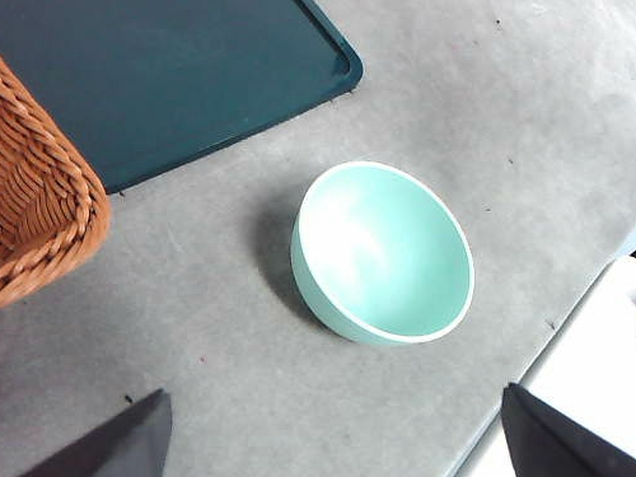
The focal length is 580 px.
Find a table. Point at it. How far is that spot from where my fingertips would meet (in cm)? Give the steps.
Where the fingertips would meet: at (343, 402), depth ≈ 12.3 cm
Table: at (532, 110), depth ≈ 58.5 cm
Ahead = object depth − fingertip depth = 58.5 − 12.3 = 46.2 cm
Right of the fingertips ≈ 19.4 cm
Down from the fingertips ≈ -18.5 cm
Straight-line distance = √(ahead² + right² + down²) = √(46.2² + 19.4² + (-18.5)²) = 53.4 cm
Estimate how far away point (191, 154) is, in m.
0.369
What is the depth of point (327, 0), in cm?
51.4
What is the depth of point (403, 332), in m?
0.358
